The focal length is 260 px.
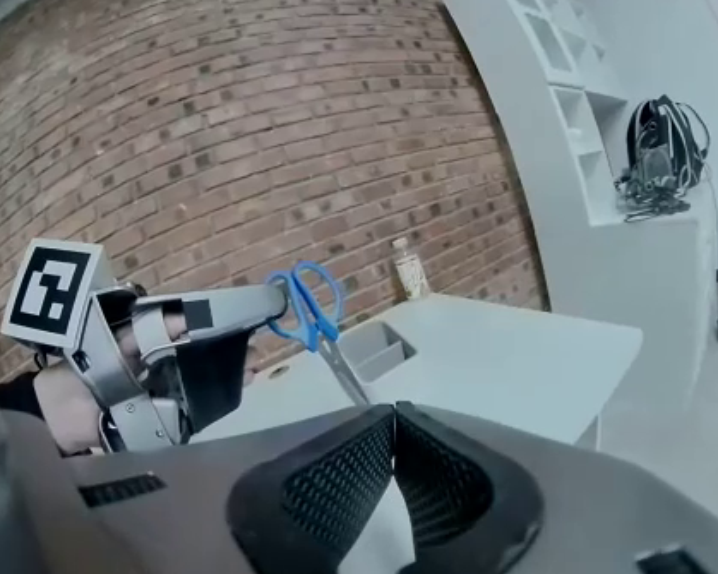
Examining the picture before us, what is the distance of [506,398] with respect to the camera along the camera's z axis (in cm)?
26.1

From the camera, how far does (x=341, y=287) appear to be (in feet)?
2.47

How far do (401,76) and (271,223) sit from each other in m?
0.69

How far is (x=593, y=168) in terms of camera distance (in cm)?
65.7

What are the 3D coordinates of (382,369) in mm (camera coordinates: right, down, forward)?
(33, 120, 369)

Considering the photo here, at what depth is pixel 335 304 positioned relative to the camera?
748 mm

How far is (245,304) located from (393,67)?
38.55 inches

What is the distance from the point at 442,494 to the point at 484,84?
1.31 meters

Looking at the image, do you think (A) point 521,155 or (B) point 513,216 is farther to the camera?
(B) point 513,216

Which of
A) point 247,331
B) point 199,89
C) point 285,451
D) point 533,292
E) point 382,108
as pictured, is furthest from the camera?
point 533,292

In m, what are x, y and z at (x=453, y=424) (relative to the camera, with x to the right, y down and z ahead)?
(0.033, 0.051, 0.085)

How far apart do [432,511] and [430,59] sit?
1.21m

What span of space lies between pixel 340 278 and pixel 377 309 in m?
0.15

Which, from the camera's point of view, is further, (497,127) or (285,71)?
(497,127)

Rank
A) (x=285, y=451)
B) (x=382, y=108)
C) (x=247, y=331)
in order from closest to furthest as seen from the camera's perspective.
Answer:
(x=285, y=451) < (x=247, y=331) < (x=382, y=108)

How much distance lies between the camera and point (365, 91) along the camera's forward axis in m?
0.72

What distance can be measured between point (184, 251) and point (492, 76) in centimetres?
119.6

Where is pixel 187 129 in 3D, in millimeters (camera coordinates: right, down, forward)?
(-486, -423, 593)

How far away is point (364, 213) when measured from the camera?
753 millimetres

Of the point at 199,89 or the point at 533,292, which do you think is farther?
the point at 533,292

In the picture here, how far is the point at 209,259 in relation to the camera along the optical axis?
64.8 centimetres

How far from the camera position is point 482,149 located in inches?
33.89

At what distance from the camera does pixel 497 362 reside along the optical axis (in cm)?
32.8
